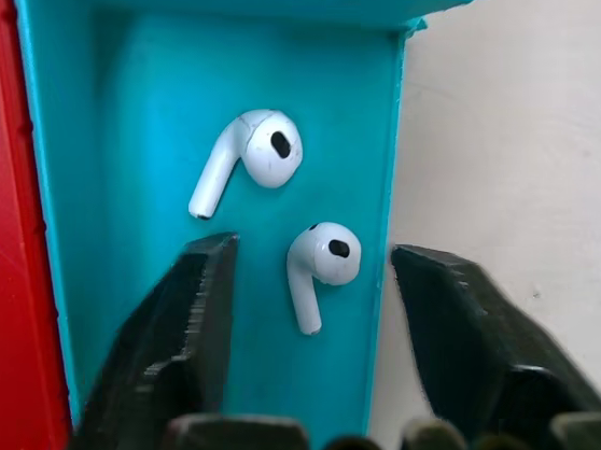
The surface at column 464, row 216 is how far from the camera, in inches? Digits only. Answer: 4.5
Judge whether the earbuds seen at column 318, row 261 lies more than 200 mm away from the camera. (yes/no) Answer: No.
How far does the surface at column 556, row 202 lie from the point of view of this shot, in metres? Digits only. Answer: 0.121
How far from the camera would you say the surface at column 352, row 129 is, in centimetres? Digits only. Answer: 10.6
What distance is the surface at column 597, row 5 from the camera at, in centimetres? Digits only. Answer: 10.8
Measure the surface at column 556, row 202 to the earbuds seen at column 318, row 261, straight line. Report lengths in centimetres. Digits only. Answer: 7.2
